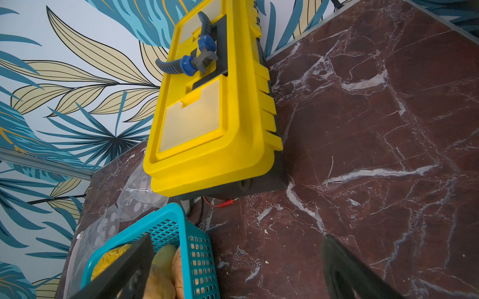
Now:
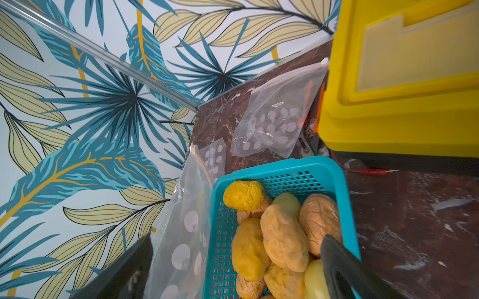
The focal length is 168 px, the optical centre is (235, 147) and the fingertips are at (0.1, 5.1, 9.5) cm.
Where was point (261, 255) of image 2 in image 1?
out of view
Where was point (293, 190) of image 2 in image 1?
[171, 240]
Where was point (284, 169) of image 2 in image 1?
[148, 223]
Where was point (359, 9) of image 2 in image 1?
[166, 96]
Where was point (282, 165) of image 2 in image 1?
[145, 221]
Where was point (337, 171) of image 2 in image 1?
[180, 212]
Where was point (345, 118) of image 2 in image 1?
[152, 173]
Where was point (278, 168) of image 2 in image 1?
[143, 224]
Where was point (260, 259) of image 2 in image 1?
out of view
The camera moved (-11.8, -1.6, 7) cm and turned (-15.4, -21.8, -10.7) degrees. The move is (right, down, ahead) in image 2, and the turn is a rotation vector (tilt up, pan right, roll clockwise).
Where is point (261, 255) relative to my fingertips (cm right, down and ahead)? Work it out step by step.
In image 1: out of view, so can't triangulate
Estimated depth ≈ 27.4 cm
Right of the camera ≈ 4.2 cm
Down from the camera ≈ 16.4 cm
Offset = (right, down, depth) - fingertips = (4.2, 16.4, 27.4) - (0.1, 5.1, 9.5) = (4.1, 11.3, 17.9) cm
Between the fingers? no
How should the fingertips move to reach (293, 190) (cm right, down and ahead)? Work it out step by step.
In image 1: (171, 240)
Lens distortion: small
Without the rotation = (171, 240) rotated by (15.4, 21.8, 10.7) degrees = (231, 177)
Parallax in x = 231 - 293 = -62 px
Pixels from centre = 231 - 235 = -4 px
Depth = (focal length × move right - pixels from centre × move ahead) / parallax = (168 × (-11.8) - (-4) × 7) / (-62) = (-1982.4 - (-28)) / (-62) = -1954.4 / (-62) = 31.5 cm
Right of the camera ≈ 11.0 cm
Down from the camera ≈ 7.5 cm
Offset = (right, down, depth) - fingertips = (11.0, 7.5, 31.5) - (0.1, 5.1, 9.5) = (10.9, 2.4, 22.0) cm
Between the fingers? no
